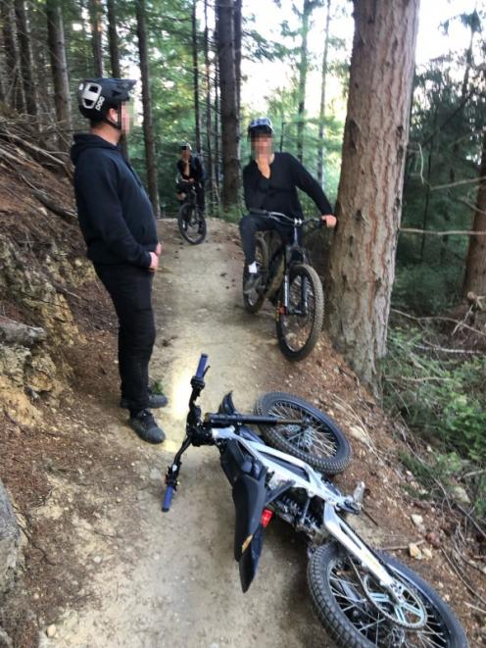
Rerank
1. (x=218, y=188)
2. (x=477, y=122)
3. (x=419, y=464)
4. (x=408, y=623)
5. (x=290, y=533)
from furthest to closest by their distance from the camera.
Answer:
(x=218, y=188)
(x=477, y=122)
(x=419, y=464)
(x=290, y=533)
(x=408, y=623)

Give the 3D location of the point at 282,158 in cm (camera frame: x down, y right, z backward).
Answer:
(-191, 46, -551)

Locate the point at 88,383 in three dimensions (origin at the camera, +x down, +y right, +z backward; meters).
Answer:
(0.52, -1.35, -4.18)

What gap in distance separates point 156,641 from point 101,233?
94.1 inches

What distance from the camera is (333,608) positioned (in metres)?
2.56

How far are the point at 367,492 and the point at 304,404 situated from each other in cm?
93

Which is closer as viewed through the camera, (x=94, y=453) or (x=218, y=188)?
(x=94, y=453)

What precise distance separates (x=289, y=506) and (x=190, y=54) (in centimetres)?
1818

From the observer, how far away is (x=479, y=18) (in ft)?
27.7

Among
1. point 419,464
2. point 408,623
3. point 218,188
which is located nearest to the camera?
point 408,623

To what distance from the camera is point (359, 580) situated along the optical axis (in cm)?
277

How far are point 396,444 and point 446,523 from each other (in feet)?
3.28

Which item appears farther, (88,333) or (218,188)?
(218,188)

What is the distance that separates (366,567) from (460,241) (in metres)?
9.34

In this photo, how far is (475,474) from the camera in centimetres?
471

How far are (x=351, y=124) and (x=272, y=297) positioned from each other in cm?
214

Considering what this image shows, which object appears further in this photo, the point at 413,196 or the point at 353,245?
the point at 413,196

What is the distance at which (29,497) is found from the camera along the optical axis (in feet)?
9.30

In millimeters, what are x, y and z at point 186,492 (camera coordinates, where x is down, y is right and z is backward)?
(1206, -403, -3412)

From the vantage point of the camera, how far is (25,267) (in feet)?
14.8

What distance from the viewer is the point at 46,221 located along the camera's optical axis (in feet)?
18.8

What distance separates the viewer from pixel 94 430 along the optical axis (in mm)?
3623

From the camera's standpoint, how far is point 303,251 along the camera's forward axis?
17.6 feet
